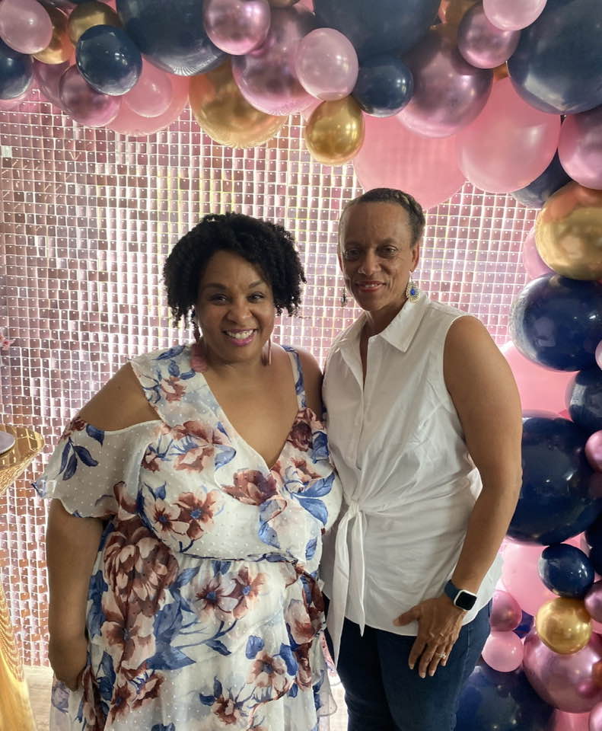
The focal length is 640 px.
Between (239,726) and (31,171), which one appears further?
(31,171)

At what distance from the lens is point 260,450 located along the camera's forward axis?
1.29m

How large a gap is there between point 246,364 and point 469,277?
41.1 inches

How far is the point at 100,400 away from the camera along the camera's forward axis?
1237 mm

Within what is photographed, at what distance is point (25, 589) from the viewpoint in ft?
8.09

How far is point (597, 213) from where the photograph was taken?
133 cm

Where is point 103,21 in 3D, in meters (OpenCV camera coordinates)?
(-0.40, -0.70, 1.31)

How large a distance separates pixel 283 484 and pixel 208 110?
2.76 ft

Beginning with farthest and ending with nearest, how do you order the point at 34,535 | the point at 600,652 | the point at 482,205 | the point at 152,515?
the point at 34,535 > the point at 482,205 > the point at 600,652 > the point at 152,515

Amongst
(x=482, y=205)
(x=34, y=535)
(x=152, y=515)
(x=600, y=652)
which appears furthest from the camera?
(x=34, y=535)

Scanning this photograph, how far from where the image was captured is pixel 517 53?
1.23 m

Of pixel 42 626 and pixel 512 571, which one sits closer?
pixel 512 571

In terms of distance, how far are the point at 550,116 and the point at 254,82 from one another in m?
0.62

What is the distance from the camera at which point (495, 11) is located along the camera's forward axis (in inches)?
45.3

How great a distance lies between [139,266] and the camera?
6.98 feet

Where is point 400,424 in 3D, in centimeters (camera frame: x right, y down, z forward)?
(19, 11, 122)

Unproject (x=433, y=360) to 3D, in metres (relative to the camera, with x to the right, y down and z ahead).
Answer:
(0.25, -0.01, 1.20)

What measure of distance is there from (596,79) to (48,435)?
200 centimetres

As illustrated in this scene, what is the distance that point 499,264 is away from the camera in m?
2.07

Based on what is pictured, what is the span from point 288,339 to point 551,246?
1032 mm

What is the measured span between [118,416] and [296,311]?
45 centimetres

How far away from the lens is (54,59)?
4.50ft

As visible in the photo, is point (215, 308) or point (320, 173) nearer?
point (215, 308)
